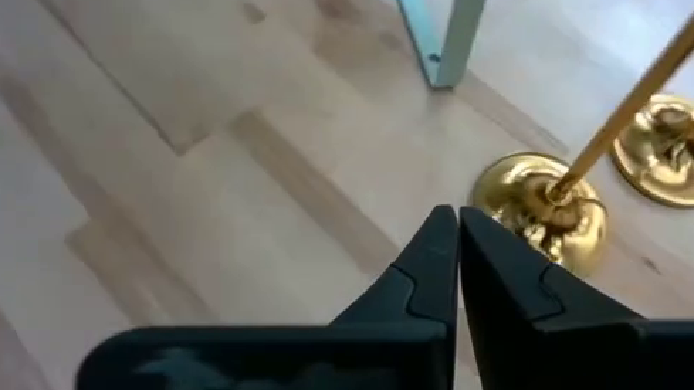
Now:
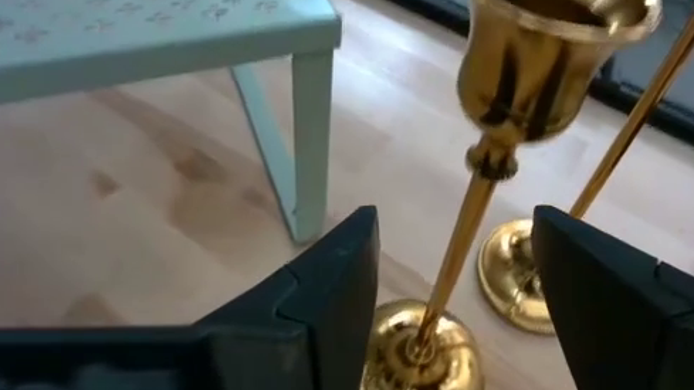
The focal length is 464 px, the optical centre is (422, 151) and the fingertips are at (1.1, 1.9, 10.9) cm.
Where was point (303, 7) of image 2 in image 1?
out of view
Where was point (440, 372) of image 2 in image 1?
[571, 221]
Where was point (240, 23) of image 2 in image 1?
out of view
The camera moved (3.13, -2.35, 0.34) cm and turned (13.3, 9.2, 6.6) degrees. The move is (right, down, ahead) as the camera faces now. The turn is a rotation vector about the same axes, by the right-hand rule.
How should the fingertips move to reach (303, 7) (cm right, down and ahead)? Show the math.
Match in image 1: out of view, so can't triangulate
Depth by eye ≈ 15.6 cm
Right of the camera = (x - centre x) · depth / focal length = (303 - 422) · 15.6 / 464 = -4.0 cm
Down from the camera = (y - centre y) · depth / focal length = (7 - 151) · 15.6 / 464 = -4.8 cm
Offset = (right, down, depth) - fingertips = (-4.0, -4.8, 15.6) - (1.1, 1.9, 10.9) = (-5.1, -6.7, 4.7) cm
Between the fingers? no
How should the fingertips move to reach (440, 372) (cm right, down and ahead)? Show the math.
Match in image 1: (571, 221)
Lens distortion: small
With the camera's turn undone = (571, 221) rotated by (-13.3, -9.2, -6.6) degrees = (512, 318)
Parallax in x = 512 - 440 = 72 px
Pixels from centre = 512 - 422 = 90 px
Depth = (focal length · move right - pixels from centre · move ahead) / parallax = (464 · 3.13 - 90 · 0.34) / 72 = (1452.32 - 30.6) / 72 = 1421.72 / 72 = 19.7 cm
Right of the camera = (x - centre x) · depth / focal length = (440 - 422) · 19.7 / 464 = 0.8 cm
Down from the camera = (y - centre y) · depth / focal length = (372 - 151) · 19.7 / 464 = 9.4 cm
Offset = (right, down, depth) - fingertips = (0.8, 9.4, 19.7) - (1.1, 1.9, 10.9) = (-0.3, 7.5, 8.8) cm
Between the fingers? no
